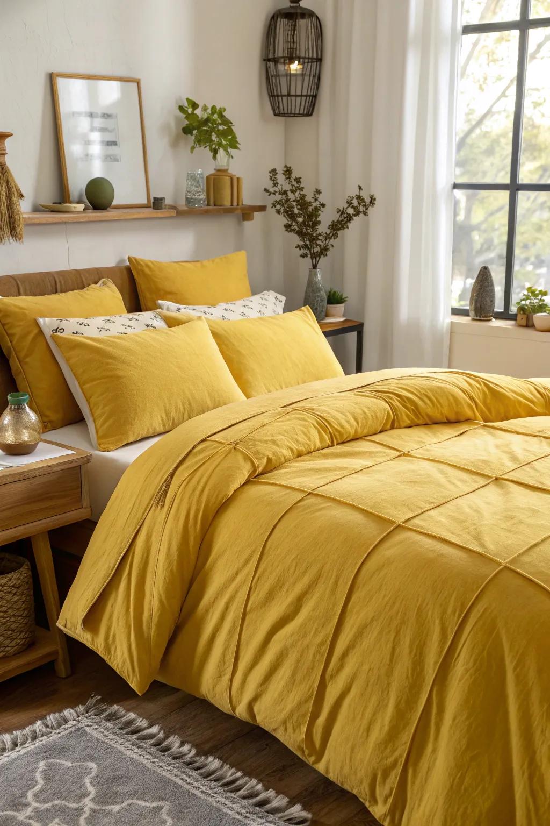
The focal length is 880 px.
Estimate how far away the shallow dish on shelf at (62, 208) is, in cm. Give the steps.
Edge pixels: (40, 207), (85, 207)
True span ≈ 16.3 cm
Span in the image = 85 - 40 = 45 px
Depth = focal length × true span / span in the image = 880 × 16.3 / 45 = 318.8 cm
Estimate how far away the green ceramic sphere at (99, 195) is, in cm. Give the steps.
Edge pixels: (99, 177), (99, 210)
True span ≈ 12.9 cm
Span in the image = 210 - 177 = 33 px
Depth = focal length × true span / span in the image = 880 × 12.9 / 33 = 344.0 cm
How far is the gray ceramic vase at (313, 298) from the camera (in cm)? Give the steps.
Edge pixels: (318, 268), (318, 321)
True span ≈ 24.8 cm
Span in the image = 321 - 268 = 53 px
Depth = focal length × true span / span in the image = 880 × 24.8 / 53 = 411.8 cm
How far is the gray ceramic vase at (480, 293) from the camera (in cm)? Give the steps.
Edge pixels: (482, 265), (482, 321)
True span ≈ 26.2 cm
Span in the image = 321 - 265 = 56 px
Depth = focal length × true span / span in the image = 880 × 26.2 / 56 = 411.7 cm
